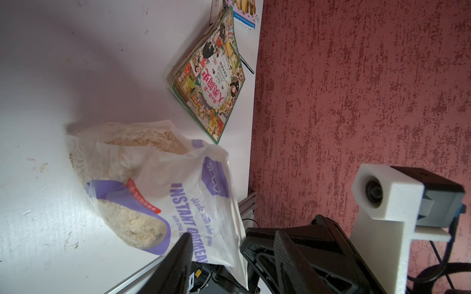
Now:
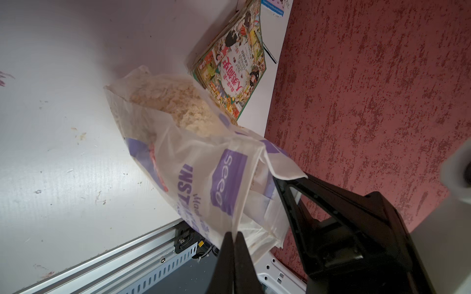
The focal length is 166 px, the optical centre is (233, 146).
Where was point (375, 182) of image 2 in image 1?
hidden
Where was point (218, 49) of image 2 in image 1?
[196, 60]
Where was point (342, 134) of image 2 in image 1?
[325, 133]
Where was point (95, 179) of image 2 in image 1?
[63, 218]
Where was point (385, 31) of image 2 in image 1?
[347, 36]
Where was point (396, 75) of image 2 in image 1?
[364, 73]
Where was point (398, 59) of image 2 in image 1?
[363, 59]
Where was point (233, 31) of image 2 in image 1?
[210, 43]
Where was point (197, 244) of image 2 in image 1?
[194, 274]
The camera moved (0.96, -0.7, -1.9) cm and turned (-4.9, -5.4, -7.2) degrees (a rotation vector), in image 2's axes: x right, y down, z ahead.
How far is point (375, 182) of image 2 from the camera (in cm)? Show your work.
In image 1: hidden, so can't triangulate
Depth ≈ 47.9 cm
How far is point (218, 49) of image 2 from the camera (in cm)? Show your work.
In image 1: (196, 60)
Lens distortion: small, but non-square pixels can throw off triangulation
Depth ≈ 32.6 cm
